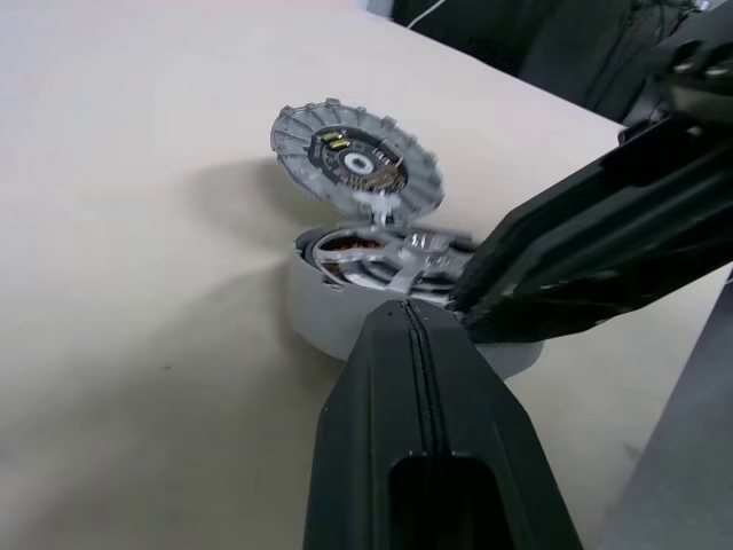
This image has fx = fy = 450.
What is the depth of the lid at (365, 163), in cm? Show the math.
Actual span ≈ 8.9 cm
Endpoints: (281, 112), (435, 207)
Span in the image = √((435 - 281)² + (207 - 112)²) = 181 px
Distance from the camera = focal length × actual span / span in the image = 450 × 8.9 / 181 = 22.1 cm
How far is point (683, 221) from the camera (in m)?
0.089
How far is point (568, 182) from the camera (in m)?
0.115
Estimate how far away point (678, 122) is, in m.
0.104
